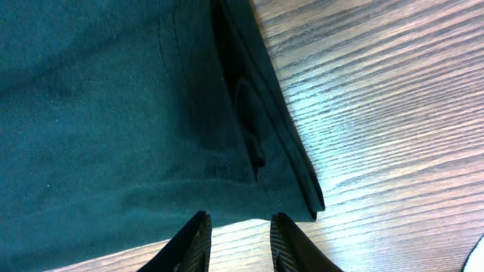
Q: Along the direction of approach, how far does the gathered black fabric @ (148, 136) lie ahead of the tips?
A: about 4.4 cm
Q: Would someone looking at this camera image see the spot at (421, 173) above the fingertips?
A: yes
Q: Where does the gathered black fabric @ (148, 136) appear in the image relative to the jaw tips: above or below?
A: above
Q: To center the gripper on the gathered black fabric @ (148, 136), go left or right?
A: left
